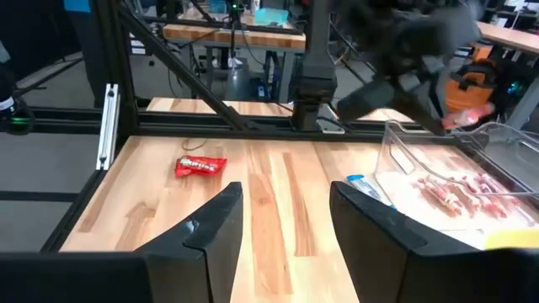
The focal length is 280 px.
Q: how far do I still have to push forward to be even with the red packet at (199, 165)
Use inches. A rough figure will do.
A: 13 inches
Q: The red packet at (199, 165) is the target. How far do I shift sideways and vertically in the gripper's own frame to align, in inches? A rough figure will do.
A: left 5 inches / down 5 inches
